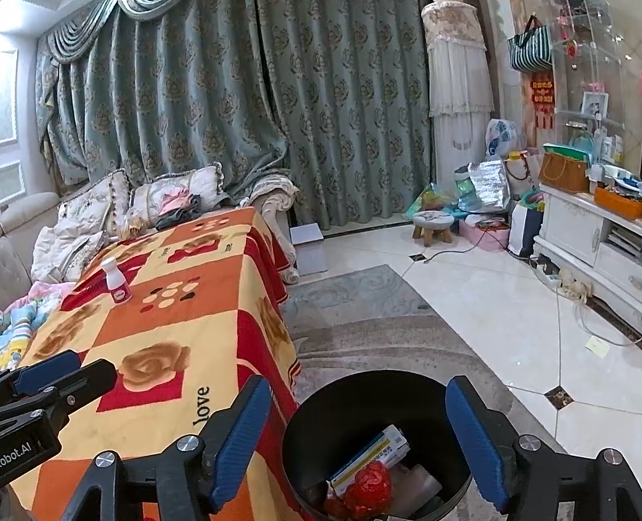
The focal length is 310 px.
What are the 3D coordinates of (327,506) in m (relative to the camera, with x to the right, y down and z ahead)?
(0.000, 0.321, 0.314)

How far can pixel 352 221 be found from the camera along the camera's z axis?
2.40 metres

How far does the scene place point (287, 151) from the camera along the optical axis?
197.4cm

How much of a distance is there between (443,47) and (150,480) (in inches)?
96.52

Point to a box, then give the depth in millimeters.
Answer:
[376,452], 346 millimeters

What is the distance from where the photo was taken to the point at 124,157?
176.4cm

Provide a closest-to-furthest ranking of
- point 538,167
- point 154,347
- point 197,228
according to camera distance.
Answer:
point 154,347
point 197,228
point 538,167

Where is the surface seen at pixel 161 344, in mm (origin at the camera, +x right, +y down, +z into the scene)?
(-264, 127, 445)

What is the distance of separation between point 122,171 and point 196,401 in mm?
2113

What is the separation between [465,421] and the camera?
8.1 cm

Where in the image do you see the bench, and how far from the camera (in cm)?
(432, 220), 180.0 cm

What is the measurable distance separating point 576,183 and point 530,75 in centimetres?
95.1

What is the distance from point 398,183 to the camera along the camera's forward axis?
2.36m

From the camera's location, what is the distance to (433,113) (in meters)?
2.03

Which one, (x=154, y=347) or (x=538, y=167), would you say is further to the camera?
(x=538, y=167)

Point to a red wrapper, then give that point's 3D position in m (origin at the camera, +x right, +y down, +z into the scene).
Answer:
(368, 489), at (0.049, 0.259, 0.279)

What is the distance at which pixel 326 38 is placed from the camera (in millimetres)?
1814

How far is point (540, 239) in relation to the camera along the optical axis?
1.39 meters

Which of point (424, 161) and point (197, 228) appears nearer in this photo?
point (197, 228)

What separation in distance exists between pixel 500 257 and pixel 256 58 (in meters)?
2.02
